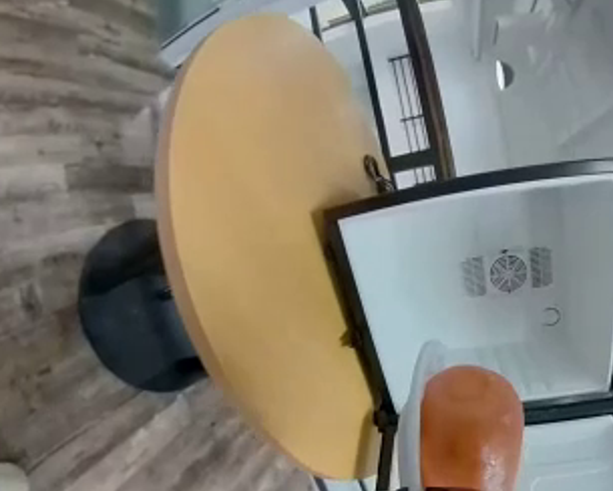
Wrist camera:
(1) In three-dimensional space, how far apart are the surface at (467, 85) and the surface at (360, 194)? Say it as you would aloud.
Solution: Four hundred one centimetres
(2) In three-dimensional space, how far apart are the surface at (185, 166) and the surface at (493, 139)? Say it as you would aloud.
Solution: Four hundred twenty-six centimetres
(3) In three-dimensional space, how far apart are the surface at (240, 427) and the surface at (320, 256)? Say it as you would aloud.
Solution: Ninety-eight centimetres
(4) Please identify which of the surface at (360, 194) and the surface at (185, 166) is nearest the camera.
Solution: The surface at (185, 166)
(5) Is it the case that the surface at (320, 256) is closer to the camera than the surface at (547, 113)? True or false?
Solution: True
